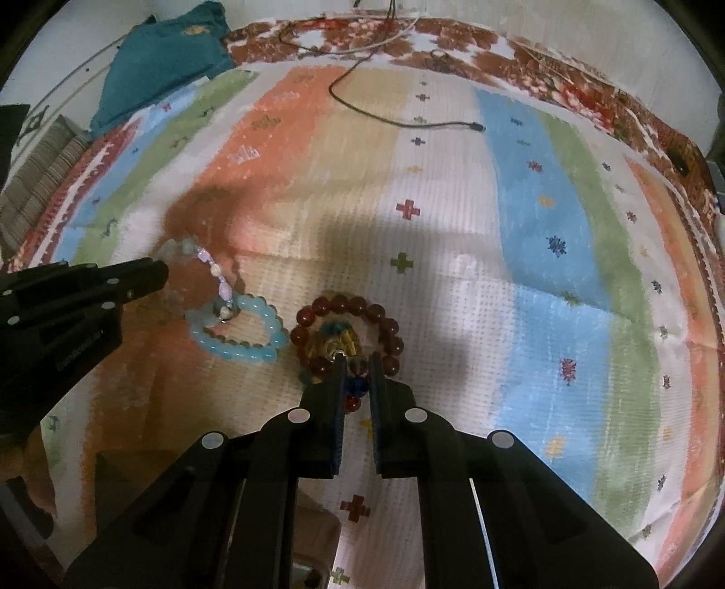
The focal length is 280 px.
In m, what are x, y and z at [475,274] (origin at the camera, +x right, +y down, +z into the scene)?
(0.080, -0.015, 0.186)

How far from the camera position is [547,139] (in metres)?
0.292

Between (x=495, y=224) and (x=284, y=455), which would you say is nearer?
(x=284, y=455)

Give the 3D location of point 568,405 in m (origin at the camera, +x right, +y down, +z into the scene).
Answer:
(0.153, 0.080, 0.153)

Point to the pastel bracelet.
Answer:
(213, 267)

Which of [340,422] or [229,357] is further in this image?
[229,357]

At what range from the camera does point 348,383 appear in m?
0.120

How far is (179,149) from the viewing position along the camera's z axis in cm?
27.9

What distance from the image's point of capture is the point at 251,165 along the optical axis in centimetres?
25.5

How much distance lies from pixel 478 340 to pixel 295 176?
0.705 feet

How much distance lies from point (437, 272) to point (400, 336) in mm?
53

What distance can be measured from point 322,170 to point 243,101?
0.787 feet

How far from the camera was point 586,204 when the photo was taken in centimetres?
23.8

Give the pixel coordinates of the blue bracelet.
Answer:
[240,351]

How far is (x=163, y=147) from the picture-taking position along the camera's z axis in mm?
289

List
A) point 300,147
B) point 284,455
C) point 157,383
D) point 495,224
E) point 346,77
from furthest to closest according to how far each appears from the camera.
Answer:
point 346,77
point 300,147
point 495,224
point 157,383
point 284,455

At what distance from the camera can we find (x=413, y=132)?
27.4cm

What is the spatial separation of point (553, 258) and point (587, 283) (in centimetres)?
4.3

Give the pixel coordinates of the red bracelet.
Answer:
(390,329)

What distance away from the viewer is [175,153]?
276mm

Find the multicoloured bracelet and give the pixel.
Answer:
[358, 385]

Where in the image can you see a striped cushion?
[41,168]
